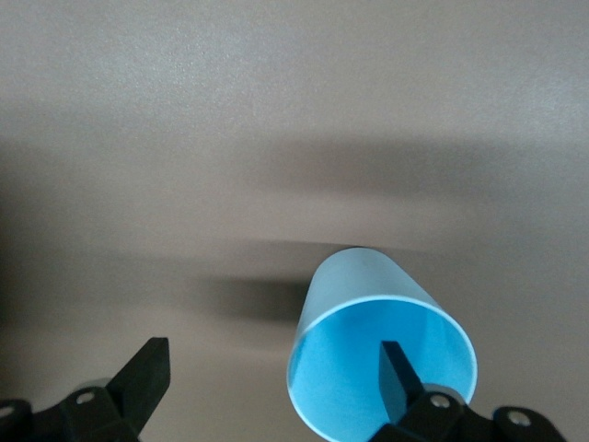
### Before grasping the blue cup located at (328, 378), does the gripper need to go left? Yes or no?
no

